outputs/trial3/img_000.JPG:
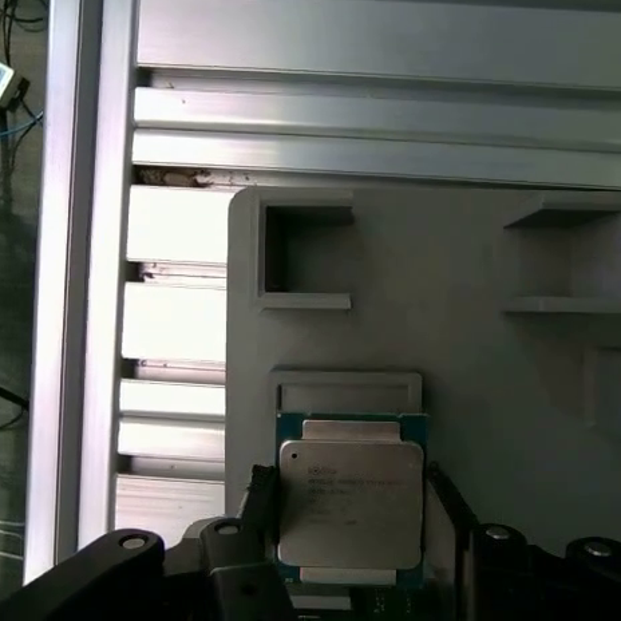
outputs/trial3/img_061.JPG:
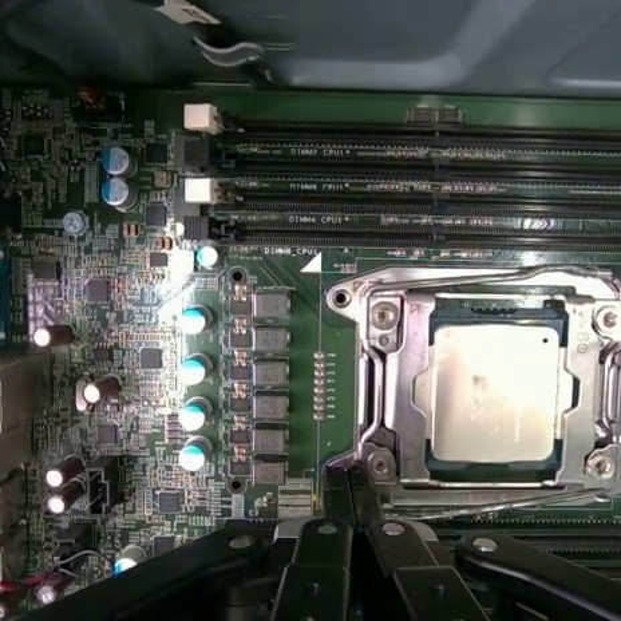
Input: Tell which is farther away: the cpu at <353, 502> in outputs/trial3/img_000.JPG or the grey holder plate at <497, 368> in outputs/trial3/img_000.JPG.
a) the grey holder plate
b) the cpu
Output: a
